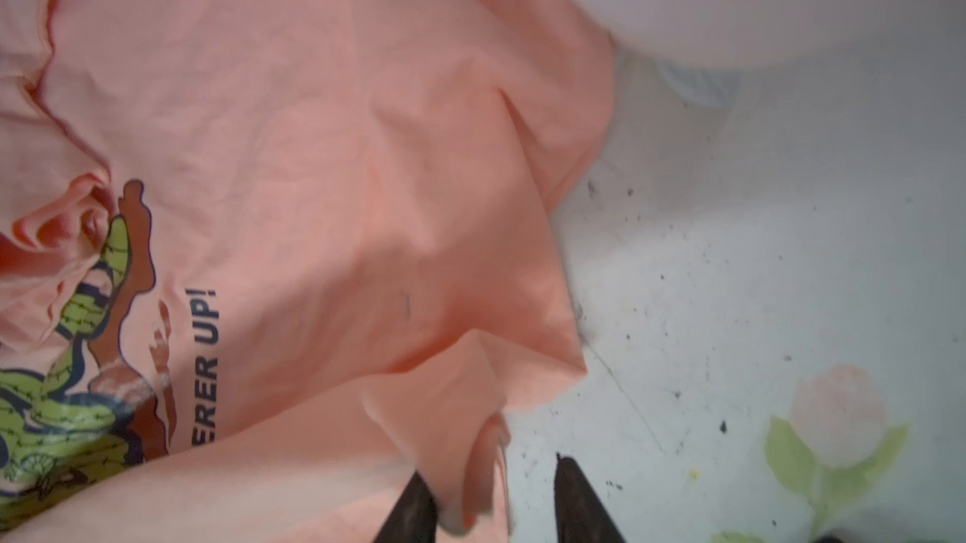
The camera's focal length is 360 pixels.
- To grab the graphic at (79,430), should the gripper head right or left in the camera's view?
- Left.
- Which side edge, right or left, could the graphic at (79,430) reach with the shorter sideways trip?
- Left.
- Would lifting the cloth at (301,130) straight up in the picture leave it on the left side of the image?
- Yes.
